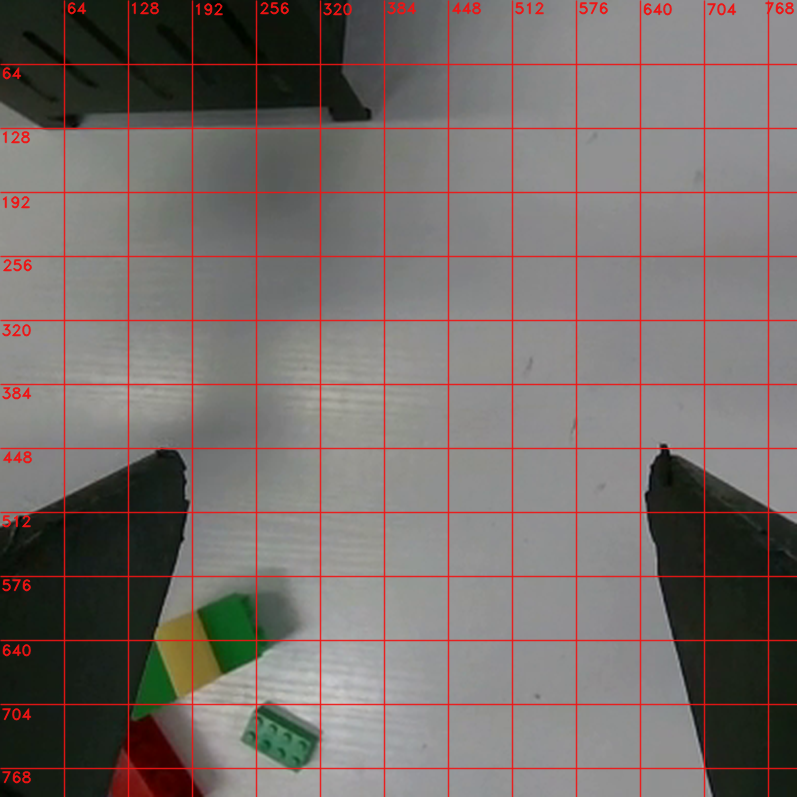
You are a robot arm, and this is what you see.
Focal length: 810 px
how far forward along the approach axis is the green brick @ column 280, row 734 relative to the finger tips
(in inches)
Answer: 1.2
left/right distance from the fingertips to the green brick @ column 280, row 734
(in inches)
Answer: left 2.8
